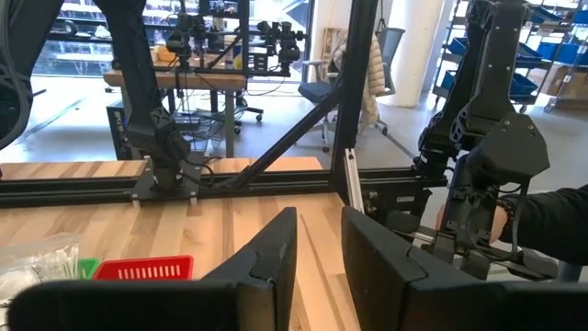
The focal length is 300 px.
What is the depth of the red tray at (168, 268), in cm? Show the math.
True size ≈ 11.1 cm
Edges: (98, 268), (191, 268)
Size in the image = 191 - 98 = 93 px
Distance from the camera = focal length · true size / size in the image = 300 · 11.1 / 93 = 35.8 cm
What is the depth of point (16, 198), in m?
0.546
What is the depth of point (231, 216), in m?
0.567
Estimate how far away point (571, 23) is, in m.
4.098
